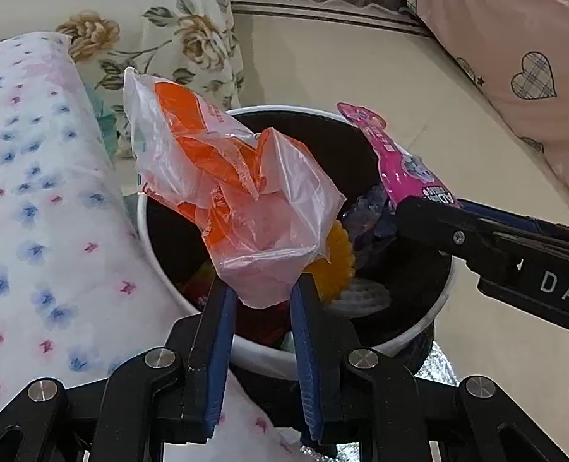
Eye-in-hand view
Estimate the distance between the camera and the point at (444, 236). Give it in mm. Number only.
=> 145
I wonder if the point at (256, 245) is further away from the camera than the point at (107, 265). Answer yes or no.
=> No
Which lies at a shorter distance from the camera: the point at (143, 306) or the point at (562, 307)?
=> point at (562, 307)
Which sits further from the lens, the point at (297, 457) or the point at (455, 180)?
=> point at (455, 180)
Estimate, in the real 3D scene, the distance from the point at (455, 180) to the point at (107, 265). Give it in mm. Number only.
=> 1058
